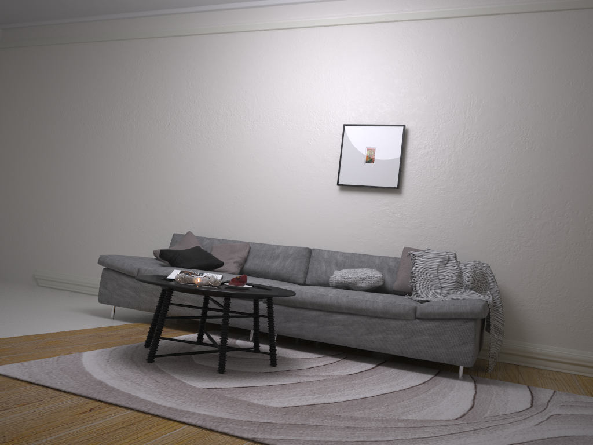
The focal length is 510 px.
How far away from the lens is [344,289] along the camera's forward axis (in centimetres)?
390

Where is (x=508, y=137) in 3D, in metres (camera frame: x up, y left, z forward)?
(0.72, -1.59, 4.27)

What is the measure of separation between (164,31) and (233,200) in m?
2.14

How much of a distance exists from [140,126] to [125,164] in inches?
17.9

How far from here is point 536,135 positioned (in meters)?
4.20

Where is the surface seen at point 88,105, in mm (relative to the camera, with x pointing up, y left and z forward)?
(1374, 2668, 5984)

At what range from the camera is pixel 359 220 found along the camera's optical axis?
183 inches

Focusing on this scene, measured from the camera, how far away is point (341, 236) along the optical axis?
4704 mm

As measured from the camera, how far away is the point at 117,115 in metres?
5.81

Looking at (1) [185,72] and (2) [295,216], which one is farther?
(1) [185,72]

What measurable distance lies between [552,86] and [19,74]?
20.1 feet

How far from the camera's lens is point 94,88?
5.98 m

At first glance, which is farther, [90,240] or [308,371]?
[90,240]

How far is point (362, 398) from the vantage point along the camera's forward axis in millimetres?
2479

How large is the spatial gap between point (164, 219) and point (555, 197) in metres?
3.77

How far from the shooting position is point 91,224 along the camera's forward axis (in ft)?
19.0

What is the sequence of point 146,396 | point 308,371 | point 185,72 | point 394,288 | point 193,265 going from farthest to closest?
point 185,72
point 193,265
point 394,288
point 308,371
point 146,396

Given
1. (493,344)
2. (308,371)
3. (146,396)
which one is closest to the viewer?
(146,396)

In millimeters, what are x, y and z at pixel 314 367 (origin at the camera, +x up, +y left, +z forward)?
(-862, 17, 3074)

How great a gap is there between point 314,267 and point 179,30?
3118 millimetres

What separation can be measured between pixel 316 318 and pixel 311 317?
0.03 metres

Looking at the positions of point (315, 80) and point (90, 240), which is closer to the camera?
point (315, 80)

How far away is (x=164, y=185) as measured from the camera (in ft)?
18.0
